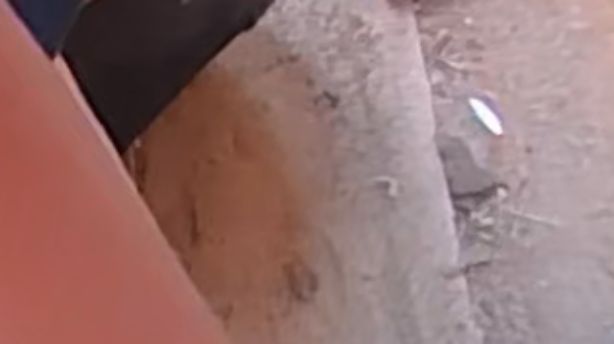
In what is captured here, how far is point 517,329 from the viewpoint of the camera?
377mm

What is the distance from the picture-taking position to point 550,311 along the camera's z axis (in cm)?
37.9

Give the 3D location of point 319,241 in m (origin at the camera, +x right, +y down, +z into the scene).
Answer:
(0.004, 0.021, 0.387)

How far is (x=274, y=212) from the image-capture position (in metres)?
0.392

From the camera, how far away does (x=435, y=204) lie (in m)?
0.391

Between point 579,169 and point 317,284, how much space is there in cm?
8.8

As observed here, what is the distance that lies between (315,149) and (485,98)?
0.185 ft

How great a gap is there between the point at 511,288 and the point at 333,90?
3.25 inches

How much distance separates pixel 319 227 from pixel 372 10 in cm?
7.8

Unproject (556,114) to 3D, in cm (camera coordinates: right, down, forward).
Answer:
(7.7, -1.8, 40.7)

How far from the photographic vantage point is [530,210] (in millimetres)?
393

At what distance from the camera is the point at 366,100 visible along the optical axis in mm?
408

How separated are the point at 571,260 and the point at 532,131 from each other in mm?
43

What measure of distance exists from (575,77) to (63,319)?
275 millimetres

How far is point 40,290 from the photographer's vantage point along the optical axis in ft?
0.536

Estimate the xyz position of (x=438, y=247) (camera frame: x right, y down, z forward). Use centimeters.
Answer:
(3.9, 2.2, 38.6)

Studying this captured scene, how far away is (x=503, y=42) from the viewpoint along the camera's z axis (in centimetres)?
41.8

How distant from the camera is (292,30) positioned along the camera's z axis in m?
0.418
